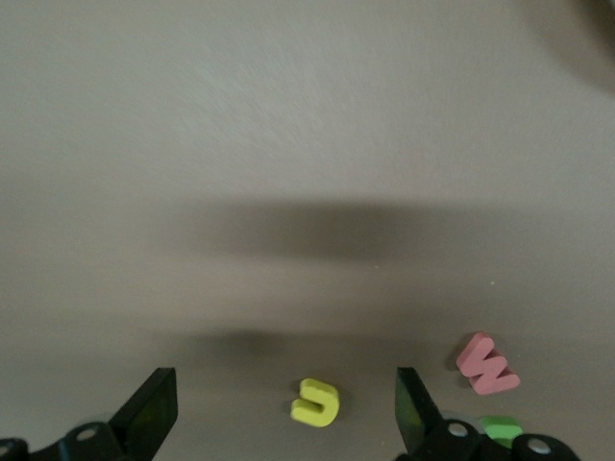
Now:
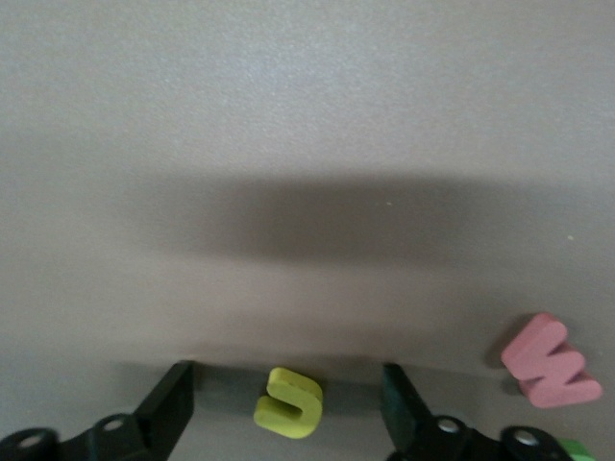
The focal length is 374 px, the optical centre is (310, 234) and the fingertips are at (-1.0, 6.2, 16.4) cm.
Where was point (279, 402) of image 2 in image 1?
[308, 402]
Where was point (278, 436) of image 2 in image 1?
[307, 426]
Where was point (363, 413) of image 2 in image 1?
[366, 406]
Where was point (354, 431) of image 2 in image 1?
[360, 419]
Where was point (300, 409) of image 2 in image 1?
[323, 406]
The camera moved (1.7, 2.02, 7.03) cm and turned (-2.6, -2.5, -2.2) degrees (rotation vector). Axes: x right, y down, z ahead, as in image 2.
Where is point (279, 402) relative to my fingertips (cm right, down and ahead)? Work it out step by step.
Same point in image 1: (308, 402)
Lens distortion: small
With the camera's turn undone = (308, 402) rotated by (2.6, 2.5, 2.2) degrees = (318, 382)
Shift in x = 318 - 279 = 39 px
Pixels from centre = 318 - 310 = 8 px
Depth = (focal length * move right - pixels from centre * move ahead) / shift = (374 * 1.7 - 8 * 7.03) / 39 = (635.8 - 56.24) / 39 = 579.56 / 39 = 14.9 cm
Right of the camera = (x - centre x) * depth / focal length = (279 - 310) * 14.9 / 374 = -1.2 cm
Down from the camera = (y - centre y) * depth / focal length = (402 - 234) * 14.9 / 374 = 6.7 cm
Offset = (right, down, depth) - fingertips = (-1.2, 6.7, 14.9) - (-1.0, 6.2, 16.4) = (-0.2, 0.5, -1.5) cm
Between the fingers? yes
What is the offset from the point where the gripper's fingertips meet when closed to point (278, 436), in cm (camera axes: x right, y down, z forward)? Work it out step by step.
Same point in image 1: (307, 426)
Lens distortion: small
With the camera's turn undone = (307, 426) rotated by (2.6, 2.5, 2.2) degrees = (316, 405)
Shift in x = 316 - 278 = 38 px
Pixels from centre = 316 - 310 = 6 px
Depth = (focal length * move right - pixels from centre * move ahead) / shift = (374 * 1.7 - 6 * 7.03) / 38 = (635.8 - 42.18) / 38 = 593.62 / 38 = 15.6 cm
Right of the camera = (x - centre x) * depth / focal length = (278 - 310) * 15.6 / 374 = -1.3 cm
Down from the camera = (y - centre y) * depth / focal length = (436 - 234) * 15.6 / 374 = 8.4 cm
Offset = (right, down, depth) - fingertips = (-1.3, 8.4, 15.6) - (-1.0, 6.2, 16.4) = (-0.3, 2.2, -0.8) cm
Between the fingers? no
